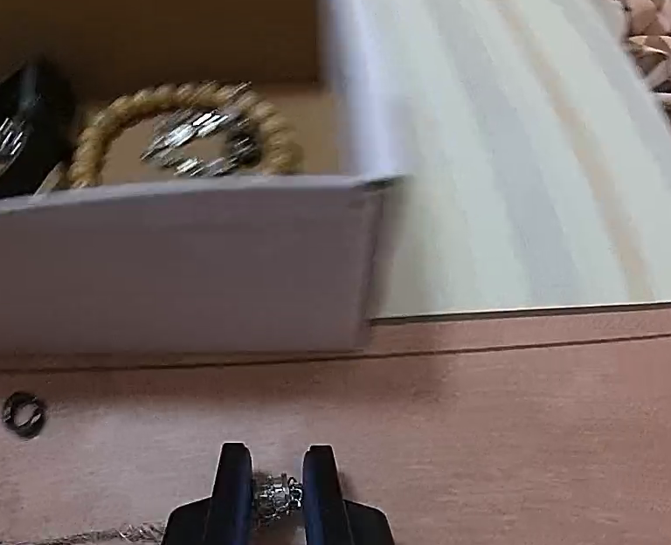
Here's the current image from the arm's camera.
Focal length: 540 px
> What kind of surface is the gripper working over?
It is working over a pinkish-brown surface that looks like wood.
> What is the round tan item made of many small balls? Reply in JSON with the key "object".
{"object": "beaded bracelet"}
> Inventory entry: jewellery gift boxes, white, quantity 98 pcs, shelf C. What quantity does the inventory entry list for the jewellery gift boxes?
The entry lists a quantity of 98 pcs.
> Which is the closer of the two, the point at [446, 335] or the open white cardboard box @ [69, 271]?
Closer: the open white cardboard box @ [69, 271]
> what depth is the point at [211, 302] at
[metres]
It's 0.119 m away.
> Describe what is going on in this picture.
A black two-jaw gripper holds a small, shiny silvery item above a pinkish-brown surface. Beyond it is an open box containing a beaded loop, a sparkly silvery piece and something black, with a small dark ring lying outside the box. A pale striped surface is visible to the right.
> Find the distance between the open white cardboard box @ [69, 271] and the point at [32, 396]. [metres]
The distance is about 0.057 m.
